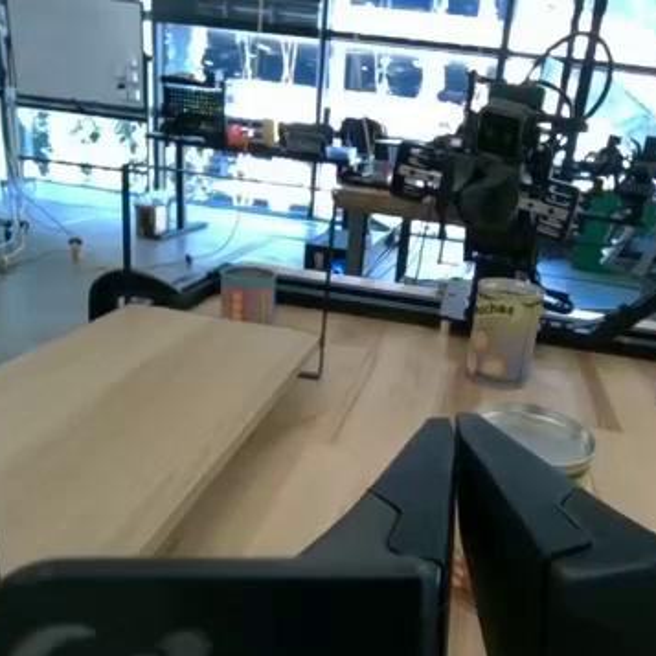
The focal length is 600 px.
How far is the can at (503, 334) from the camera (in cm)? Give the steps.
Actual size ≈ 10.3 cm
Opposite edges: (494, 381), (514, 280)
Apparent size = √((514 - 494)² + (381 - 280)²) = 103 px
Depth = focal length · actual size / apparent size = 600 · 10.3 / 103 = 60.0 cm
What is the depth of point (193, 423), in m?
0.379
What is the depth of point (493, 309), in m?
0.577
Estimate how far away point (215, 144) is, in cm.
359.0
